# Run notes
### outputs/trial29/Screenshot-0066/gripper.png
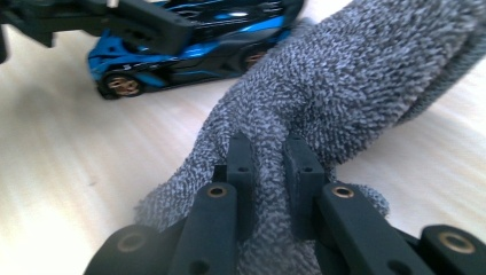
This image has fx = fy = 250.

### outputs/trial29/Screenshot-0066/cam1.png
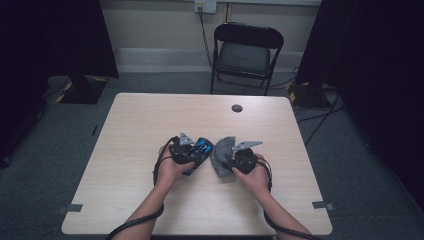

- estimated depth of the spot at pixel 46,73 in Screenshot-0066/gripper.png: 19.9 cm
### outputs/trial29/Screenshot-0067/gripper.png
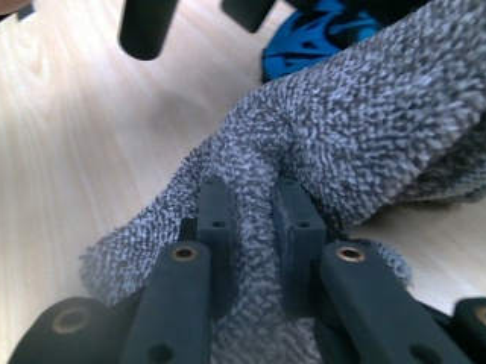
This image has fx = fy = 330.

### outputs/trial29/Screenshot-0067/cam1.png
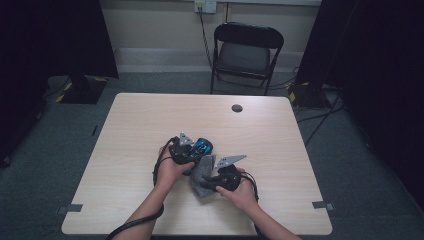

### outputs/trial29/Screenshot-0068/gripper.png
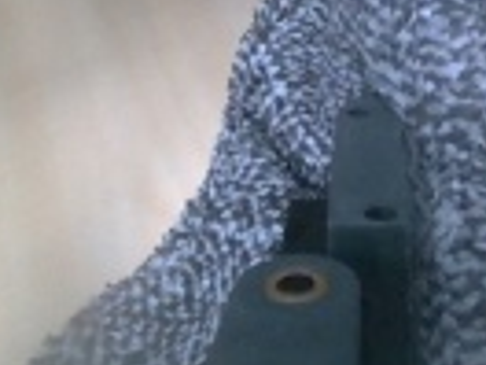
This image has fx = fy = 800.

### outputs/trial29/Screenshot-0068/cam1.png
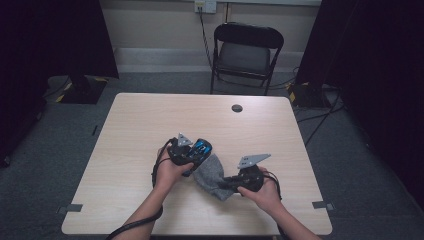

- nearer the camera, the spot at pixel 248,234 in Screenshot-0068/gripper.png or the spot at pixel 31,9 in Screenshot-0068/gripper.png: the spot at pixel 248,234 in Screenshot-0068/gripper.png
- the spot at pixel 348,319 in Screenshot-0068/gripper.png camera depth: 6.6 cm
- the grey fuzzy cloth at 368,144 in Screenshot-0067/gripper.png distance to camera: 8.0 cm
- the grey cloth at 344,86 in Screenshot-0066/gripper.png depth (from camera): 9.1 cm
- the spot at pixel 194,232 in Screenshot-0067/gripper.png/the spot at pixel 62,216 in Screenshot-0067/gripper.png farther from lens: the spot at pixel 62,216 in Screenshot-0067/gripper.png
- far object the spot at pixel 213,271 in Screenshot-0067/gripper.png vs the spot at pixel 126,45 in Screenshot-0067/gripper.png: the spot at pixel 126,45 in Screenshot-0067/gripper.png
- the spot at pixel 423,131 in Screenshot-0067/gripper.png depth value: 7.3 cm
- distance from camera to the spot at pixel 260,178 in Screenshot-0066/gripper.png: 8.8 cm
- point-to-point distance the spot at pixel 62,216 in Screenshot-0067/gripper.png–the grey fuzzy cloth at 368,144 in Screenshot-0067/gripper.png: 15.3 cm
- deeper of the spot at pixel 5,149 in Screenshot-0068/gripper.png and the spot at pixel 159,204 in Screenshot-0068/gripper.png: the spot at pixel 5,149 in Screenshot-0068/gripper.png
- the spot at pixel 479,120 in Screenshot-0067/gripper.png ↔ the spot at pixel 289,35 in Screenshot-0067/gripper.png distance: 10.1 cm
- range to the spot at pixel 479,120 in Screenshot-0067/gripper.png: 7.5 cm
